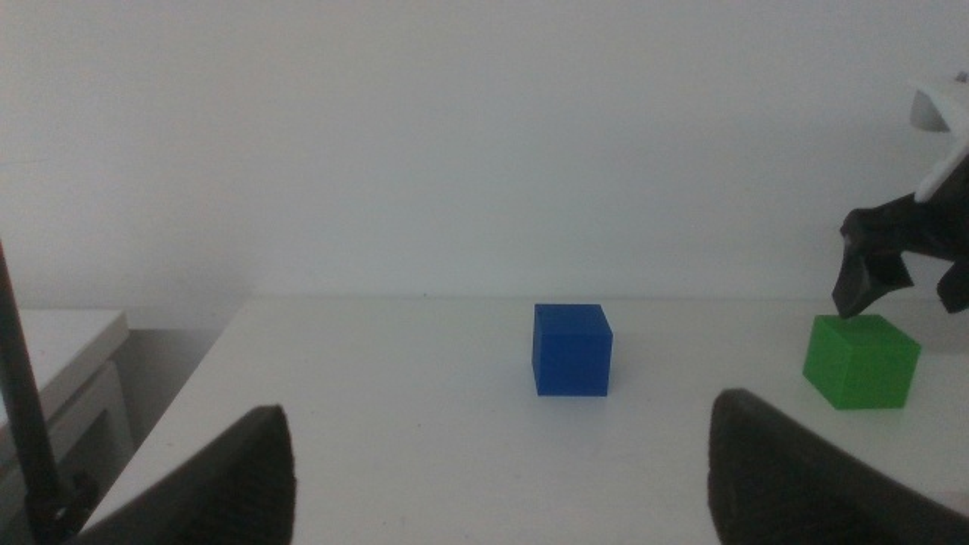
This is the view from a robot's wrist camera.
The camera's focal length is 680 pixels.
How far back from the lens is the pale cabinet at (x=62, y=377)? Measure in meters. 0.552 m
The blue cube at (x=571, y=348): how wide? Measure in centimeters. 5.4 cm
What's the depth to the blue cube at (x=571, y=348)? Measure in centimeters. 48.3 cm
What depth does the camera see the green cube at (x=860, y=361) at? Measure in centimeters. 46.8 cm
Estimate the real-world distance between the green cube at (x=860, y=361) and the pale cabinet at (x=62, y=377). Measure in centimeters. 60.1 cm
